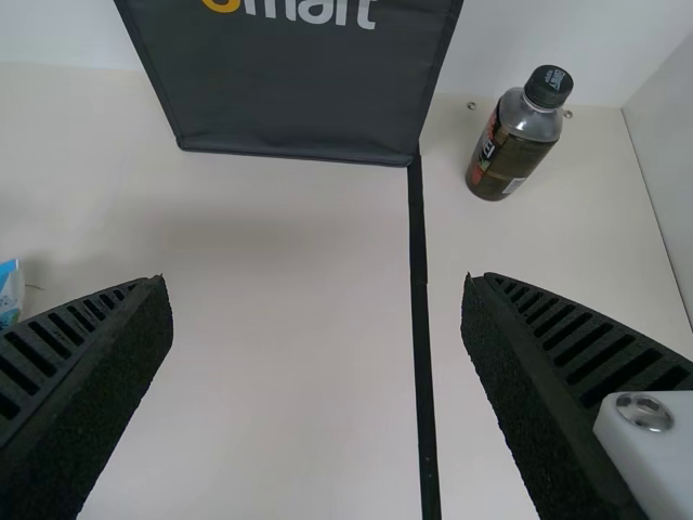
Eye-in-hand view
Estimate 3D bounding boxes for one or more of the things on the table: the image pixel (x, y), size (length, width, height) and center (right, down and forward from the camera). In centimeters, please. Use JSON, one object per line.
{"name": "dark plastic bottle", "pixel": [526, 122], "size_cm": [6.9, 5.0, 16.2], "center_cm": [18.2, -12.7, 46.4]}

